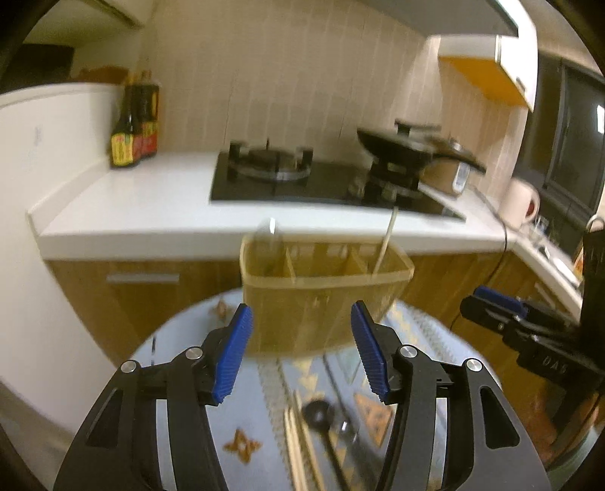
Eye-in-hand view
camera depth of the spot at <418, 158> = 574 mm
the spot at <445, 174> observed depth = 819 mm
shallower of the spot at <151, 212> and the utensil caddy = the utensil caddy
